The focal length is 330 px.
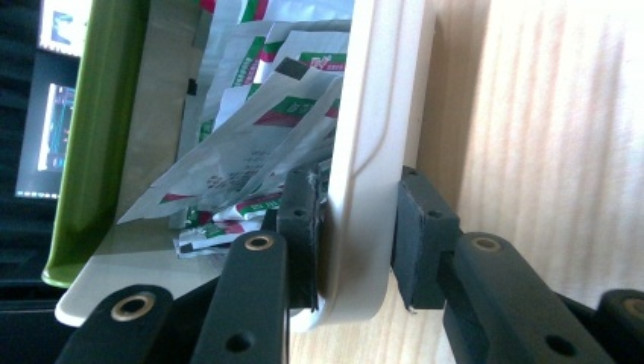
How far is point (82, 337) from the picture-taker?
0.165 feet

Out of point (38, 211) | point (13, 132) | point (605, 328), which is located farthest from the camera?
point (38, 211)

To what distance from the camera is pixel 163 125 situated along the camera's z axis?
18.4 cm

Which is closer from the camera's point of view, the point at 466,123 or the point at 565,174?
the point at 565,174

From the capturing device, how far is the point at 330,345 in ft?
0.628

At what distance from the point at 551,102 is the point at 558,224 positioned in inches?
1.43

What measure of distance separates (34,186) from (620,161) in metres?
1.553

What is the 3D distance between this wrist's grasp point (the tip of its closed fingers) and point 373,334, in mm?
81

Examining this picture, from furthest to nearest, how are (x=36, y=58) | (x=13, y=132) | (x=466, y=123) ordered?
(x=13, y=132) > (x=36, y=58) > (x=466, y=123)

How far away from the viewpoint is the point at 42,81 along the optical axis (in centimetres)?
111.9

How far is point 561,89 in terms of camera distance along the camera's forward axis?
0.317ft

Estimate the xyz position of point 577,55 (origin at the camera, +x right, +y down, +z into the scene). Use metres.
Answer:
(0.073, -0.037, 0.094)

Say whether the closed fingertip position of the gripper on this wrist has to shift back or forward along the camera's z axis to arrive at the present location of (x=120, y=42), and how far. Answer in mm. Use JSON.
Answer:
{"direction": "forward", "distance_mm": 20}

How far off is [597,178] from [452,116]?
0.185 feet

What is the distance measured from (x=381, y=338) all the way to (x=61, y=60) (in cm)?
144.3

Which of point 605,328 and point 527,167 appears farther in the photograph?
point 527,167

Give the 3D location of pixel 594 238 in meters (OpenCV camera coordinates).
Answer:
(0.071, 0.015, 0.085)

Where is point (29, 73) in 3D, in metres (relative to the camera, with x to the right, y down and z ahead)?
(-1.101, -0.410, 1.233)

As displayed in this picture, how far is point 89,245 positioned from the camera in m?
0.114

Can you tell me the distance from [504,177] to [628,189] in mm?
33

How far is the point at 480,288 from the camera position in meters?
0.058

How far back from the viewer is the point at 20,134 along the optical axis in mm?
1233

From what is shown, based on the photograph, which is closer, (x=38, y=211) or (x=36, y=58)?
(x=36, y=58)

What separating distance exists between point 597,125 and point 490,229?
0.142 ft

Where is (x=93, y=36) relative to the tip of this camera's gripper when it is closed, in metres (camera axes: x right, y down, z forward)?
(-0.092, -0.060, 0.004)

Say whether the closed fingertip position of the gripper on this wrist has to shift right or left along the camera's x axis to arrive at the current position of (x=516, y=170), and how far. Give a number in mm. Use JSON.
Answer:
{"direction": "right", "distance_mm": 53}

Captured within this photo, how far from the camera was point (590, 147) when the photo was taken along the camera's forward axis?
88 mm
